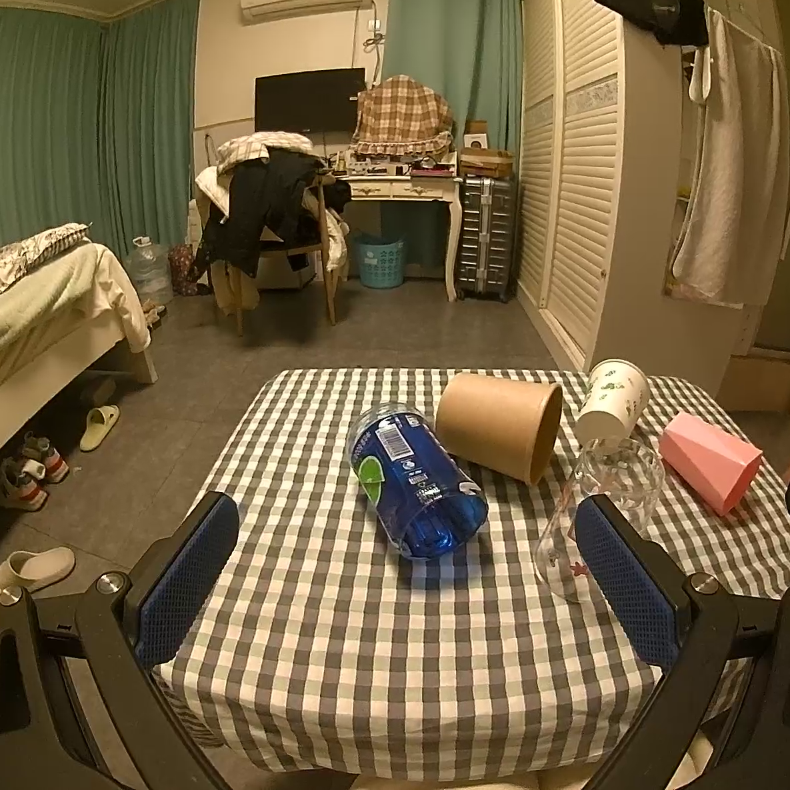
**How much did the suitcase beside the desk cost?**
The photo can't tell us what the suitcase cost.

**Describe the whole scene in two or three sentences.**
A table with a checkered cloth stands in the foreground, with several cups and clear or coloured containers lying on their sides between two gripper jaws. Behind it is a lived-in bedroom with a bed on the left, a chair piled with clothes, a desk, a suitcase and a louvred wardrobe. Green curtains hang at the back and shoes are scattered on the grey floor.

**How far should the jaws open to grab the blue bottle at (x=415, y=484) (mm)? Roughly is fine. Reply in plain English.**
It's about 60 mm across.

**Before I go further, how long is the blue bottle at (x=415, y=484) (mm)? Roughly is fine. Reply in plain English.**
That's around 118 mm.

**In terms of depth, which comes first from the camera: the brown paper cup at (x=499, y=425) or the blue bottle at (x=415, y=484)? Reply in plain English.**
I'd say the blue bottle.

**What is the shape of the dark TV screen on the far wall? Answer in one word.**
Rectangular

